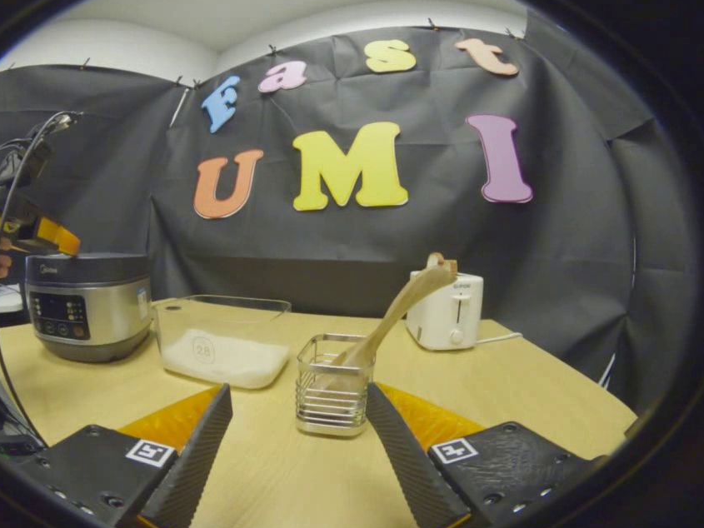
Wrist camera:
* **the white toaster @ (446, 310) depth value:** 510 mm.
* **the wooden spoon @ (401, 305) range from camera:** 241 mm.
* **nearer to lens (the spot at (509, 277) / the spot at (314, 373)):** The spot at (314, 373).
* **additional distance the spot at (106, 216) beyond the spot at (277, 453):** 636 mm.
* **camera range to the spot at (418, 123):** 722 mm.
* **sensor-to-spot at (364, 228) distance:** 771 mm.
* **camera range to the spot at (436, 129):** 701 mm.
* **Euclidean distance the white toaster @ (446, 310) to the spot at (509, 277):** 325 mm.
